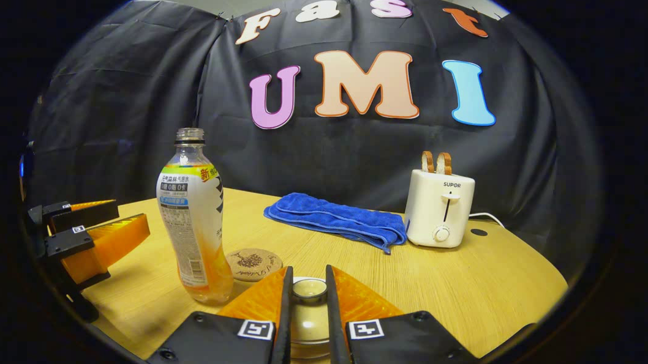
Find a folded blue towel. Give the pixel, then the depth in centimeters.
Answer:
(335, 219), 44.2 centimeters

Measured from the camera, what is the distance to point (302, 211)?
1.567ft

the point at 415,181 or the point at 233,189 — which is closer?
the point at 415,181

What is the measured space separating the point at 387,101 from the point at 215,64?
3.836ft

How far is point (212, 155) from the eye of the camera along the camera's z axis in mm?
1001

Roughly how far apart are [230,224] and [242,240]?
0.329 feet

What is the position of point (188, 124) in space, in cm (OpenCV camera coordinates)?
(-85.1, -42.4, 99.1)

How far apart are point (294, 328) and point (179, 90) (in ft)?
4.749

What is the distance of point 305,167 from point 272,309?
2.410ft

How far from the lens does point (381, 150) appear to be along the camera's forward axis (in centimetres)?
68.8

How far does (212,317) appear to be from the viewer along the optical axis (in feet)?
0.186

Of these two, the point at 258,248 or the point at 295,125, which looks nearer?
the point at 258,248

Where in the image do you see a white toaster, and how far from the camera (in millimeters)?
(440,207), 334 millimeters

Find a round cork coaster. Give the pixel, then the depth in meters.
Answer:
[252,263], 0.257 meters

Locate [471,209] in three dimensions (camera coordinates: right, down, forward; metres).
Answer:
(0.504, 0.102, 0.530)

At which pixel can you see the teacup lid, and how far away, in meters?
(308, 290), 0.112 meters

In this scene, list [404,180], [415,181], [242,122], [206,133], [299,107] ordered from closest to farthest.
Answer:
[415,181]
[404,180]
[299,107]
[242,122]
[206,133]

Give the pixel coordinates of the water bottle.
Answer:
[193, 216]

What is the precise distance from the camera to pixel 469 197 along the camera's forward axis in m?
0.314

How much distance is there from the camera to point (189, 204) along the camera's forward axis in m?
0.122

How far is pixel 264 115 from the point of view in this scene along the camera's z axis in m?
0.856

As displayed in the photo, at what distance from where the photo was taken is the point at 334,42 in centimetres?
69.7
